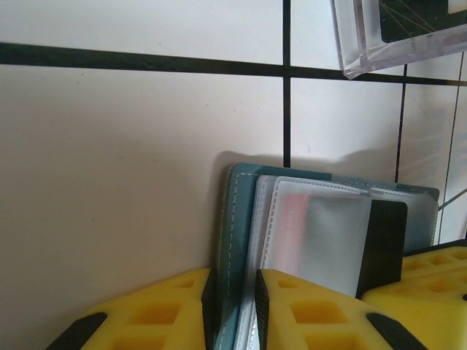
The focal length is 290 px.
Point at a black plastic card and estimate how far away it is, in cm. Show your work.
Location: (386, 241)
Edges: (377, 287), (392, 201)
Span in pixels = √((392 − 377)² + (287 − 201)²) = 87 px
Real span ≈ 3.7 cm
Depth = focal length × real span / span in pixels = 290 × 3.7 / 87 = 12.3 cm
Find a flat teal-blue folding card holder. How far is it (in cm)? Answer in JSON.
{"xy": [237, 204], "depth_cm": 8.8}
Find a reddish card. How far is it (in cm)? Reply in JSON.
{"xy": [292, 234], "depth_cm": 9.8}
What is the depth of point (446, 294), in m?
0.105
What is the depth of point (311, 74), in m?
0.110
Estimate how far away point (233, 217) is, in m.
0.088
